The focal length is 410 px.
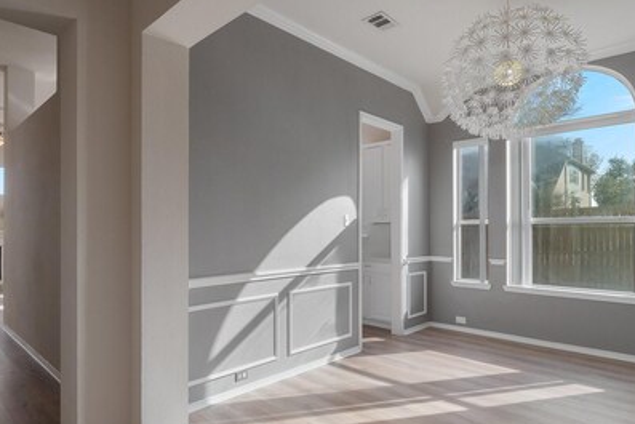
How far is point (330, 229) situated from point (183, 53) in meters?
2.09

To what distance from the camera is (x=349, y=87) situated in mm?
4185

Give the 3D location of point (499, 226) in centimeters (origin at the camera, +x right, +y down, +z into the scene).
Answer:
(208, 17, 472)

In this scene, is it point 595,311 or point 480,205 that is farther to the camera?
point 480,205

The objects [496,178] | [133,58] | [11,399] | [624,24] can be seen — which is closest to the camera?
[133,58]

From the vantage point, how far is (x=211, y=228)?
2.91 meters

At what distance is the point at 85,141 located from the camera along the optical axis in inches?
81.9

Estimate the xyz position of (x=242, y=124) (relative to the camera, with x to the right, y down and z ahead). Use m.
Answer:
(-0.59, -0.68, 3.14)

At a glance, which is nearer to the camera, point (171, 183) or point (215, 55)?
point (171, 183)

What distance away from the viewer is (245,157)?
3155 mm

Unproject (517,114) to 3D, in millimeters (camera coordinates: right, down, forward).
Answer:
(1284, -627, 2676)

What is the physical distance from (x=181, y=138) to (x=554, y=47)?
2.27 metres

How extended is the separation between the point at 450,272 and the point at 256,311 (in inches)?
113

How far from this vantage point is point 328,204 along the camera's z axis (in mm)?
3883

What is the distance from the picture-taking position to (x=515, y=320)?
4.57 metres

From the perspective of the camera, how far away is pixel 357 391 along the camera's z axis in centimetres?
316

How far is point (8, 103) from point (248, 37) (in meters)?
3.11

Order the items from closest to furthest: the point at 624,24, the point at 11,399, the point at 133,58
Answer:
1. the point at 133,58
2. the point at 11,399
3. the point at 624,24

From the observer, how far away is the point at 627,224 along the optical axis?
4.07m

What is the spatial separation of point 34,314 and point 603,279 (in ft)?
18.4

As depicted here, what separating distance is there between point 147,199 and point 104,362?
91 cm

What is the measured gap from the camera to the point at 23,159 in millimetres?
4060
